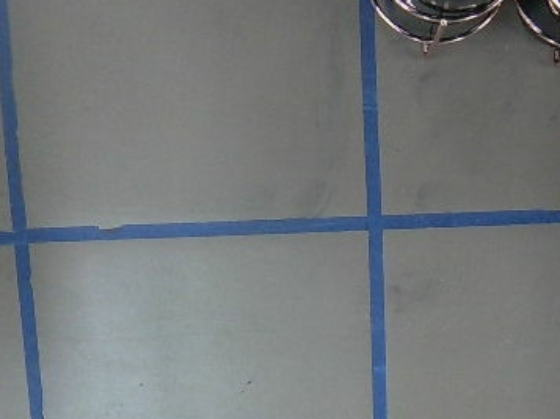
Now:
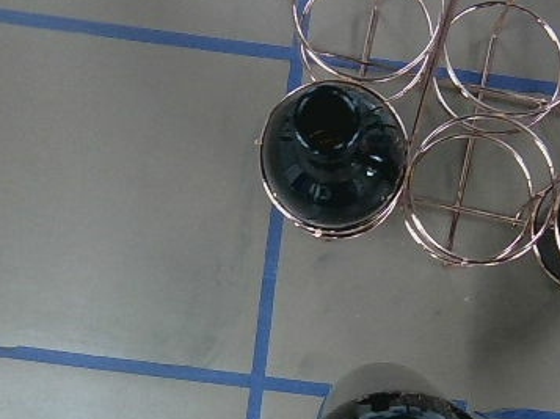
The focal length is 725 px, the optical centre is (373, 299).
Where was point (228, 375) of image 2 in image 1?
[343, 221]
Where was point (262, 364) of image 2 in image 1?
[377, 203]
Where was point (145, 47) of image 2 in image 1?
out of view
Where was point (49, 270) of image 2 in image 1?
[138, 140]
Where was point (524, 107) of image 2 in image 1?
out of view
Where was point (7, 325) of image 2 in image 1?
[106, 206]
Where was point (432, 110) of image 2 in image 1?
out of view
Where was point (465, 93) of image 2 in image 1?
out of view
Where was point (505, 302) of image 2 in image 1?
out of view
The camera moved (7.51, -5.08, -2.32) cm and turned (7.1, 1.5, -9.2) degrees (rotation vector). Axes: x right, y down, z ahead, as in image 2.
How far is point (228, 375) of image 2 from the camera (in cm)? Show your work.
In image 1: (343, 221)
Lens distortion: small
Without the rotation = (343, 221) rotated by (-7.1, -1.5, 9.2) degrees = (330, 305)
Parallax in x = 330 - 228 = 102 px
Pixels from centre = 330 - 373 = -43 px
Depth = (focal length × move right - pixels from centre × move ahead) / parallax = (725 × 7.51 - (-43) × (-2.32)) / 102 = (5444.75 - 99.76) / 102 = 5344.99 / 102 = 52.4 cm
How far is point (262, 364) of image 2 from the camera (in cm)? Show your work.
In image 1: (377, 203)
Lens distortion: small
Without the rotation = (377, 203) rotated by (-7.1, -1.5, 9.2) degrees = (366, 293)
Parallax in x = 366 - 262 = 104 px
Pixels from centre = 366 - 373 = -7 px
Depth = (focal length × move right - pixels from centre × move ahead) / parallax = (725 × 7.51 - (-7) × (-2.32)) / 104 = (5444.75 - 16.24) / 104 = 5428.51 / 104 = 52.2 cm
